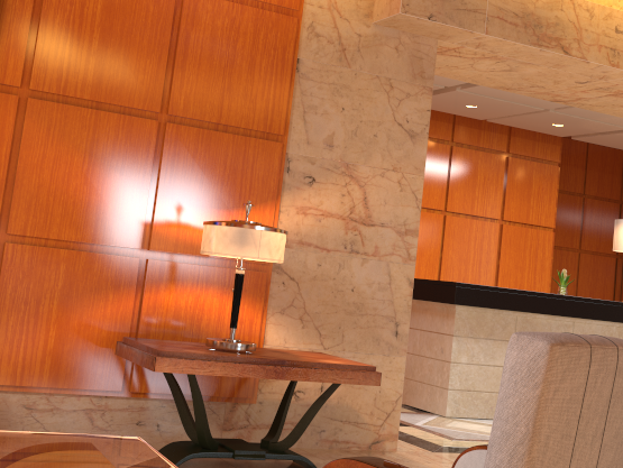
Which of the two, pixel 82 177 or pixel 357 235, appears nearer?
pixel 82 177

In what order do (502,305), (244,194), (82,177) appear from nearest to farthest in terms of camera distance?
1. (82,177)
2. (244,194)
3. (502,305)

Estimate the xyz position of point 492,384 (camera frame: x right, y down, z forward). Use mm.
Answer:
(1582, 1308, 8826)

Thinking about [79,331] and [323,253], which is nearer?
[79,331]

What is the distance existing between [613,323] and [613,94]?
2582mm

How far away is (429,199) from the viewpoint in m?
11.2

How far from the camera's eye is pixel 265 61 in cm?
607

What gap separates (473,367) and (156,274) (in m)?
3.85

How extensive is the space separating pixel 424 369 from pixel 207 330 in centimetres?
352

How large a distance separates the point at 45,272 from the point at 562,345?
3.77 metres

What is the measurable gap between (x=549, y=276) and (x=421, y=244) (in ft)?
6.05

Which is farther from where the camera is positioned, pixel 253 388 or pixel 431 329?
pixel 431 329

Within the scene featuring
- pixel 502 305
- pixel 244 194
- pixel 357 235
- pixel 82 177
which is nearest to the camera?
pixel 82 177

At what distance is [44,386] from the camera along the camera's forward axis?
18.1ft

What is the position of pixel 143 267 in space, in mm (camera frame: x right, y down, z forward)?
(-968, 190, 5775)

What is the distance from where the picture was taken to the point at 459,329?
8.67 meters

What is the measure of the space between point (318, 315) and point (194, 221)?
1020 mm

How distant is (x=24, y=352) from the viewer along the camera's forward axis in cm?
547

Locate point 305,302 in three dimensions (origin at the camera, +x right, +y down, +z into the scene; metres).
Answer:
(-0.03, 0.42, 6.26)

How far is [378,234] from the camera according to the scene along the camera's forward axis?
21.3 feet

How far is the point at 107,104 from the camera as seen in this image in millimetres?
5666

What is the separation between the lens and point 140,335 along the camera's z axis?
18.9 feet

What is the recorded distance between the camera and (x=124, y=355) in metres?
5.37
